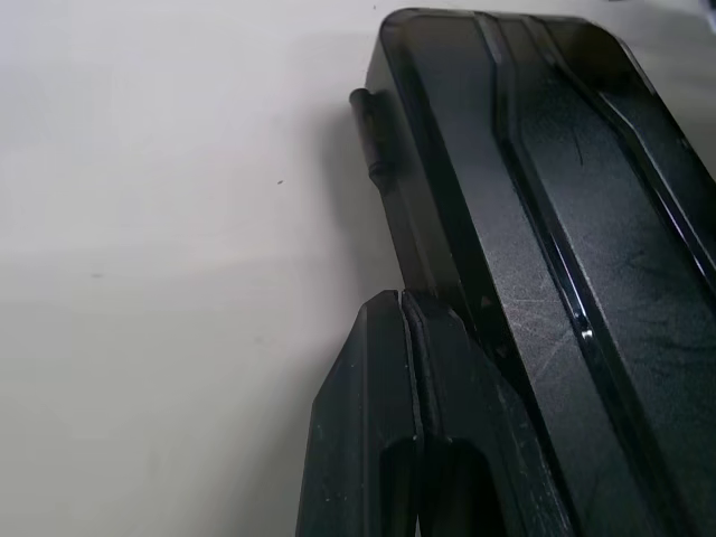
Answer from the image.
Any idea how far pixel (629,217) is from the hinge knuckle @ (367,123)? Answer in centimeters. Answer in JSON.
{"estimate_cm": 6.5}

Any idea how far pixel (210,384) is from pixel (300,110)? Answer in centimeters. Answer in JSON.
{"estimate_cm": 7.8}

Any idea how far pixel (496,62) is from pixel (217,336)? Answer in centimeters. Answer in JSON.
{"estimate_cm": 9.5}

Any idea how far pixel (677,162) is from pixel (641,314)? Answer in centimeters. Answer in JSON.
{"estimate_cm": 4.8}

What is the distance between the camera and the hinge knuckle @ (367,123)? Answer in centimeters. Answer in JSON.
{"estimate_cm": 11.1}

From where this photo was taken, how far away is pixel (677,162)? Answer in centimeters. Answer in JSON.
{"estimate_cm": 10.7}

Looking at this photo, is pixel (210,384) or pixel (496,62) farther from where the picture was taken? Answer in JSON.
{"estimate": "pixel (496,62)"}

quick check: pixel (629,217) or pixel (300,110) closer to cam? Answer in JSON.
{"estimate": "pixel (629,217)"}

